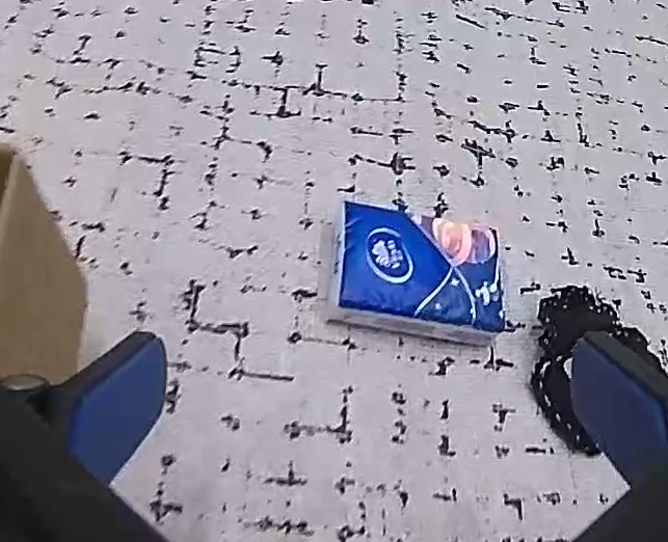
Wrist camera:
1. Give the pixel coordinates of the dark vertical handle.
Not found.
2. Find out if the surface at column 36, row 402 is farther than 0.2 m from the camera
Nope.
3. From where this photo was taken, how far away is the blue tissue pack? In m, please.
0.310 m.
